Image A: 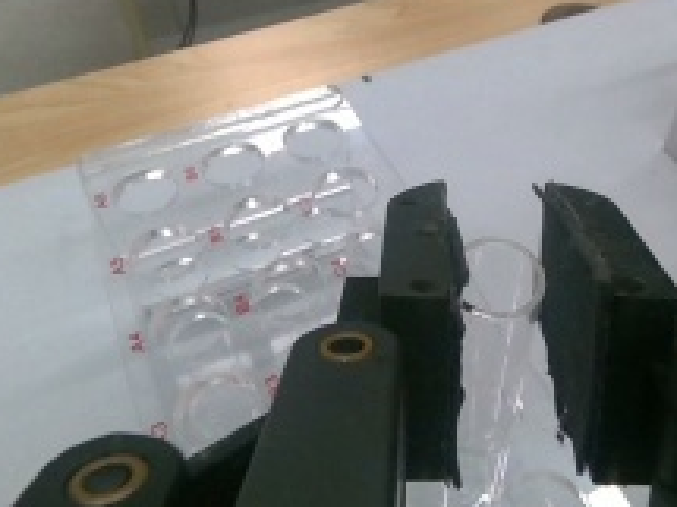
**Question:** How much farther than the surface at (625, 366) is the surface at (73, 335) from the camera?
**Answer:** about 0.172 m

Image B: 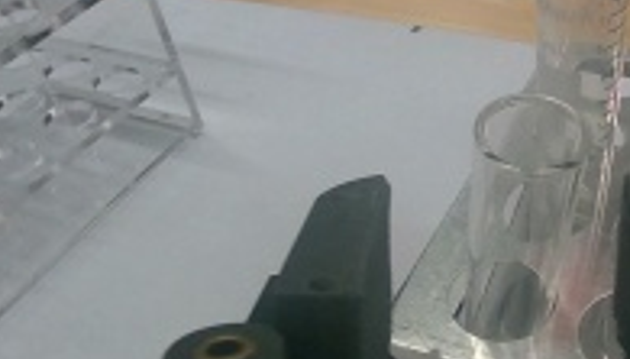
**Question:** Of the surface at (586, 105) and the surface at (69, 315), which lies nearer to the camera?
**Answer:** the surface at (586, 105)

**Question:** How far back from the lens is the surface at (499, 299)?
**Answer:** about 0.104 m

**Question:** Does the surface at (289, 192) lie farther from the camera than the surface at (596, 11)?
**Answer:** yes

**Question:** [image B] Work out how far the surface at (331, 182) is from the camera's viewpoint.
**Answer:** about 0.259 m

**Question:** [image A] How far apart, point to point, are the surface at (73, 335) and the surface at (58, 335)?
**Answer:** about 0.005 m

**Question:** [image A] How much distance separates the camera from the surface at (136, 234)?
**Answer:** about 0.180 m

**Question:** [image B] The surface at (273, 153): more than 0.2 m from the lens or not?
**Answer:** yes

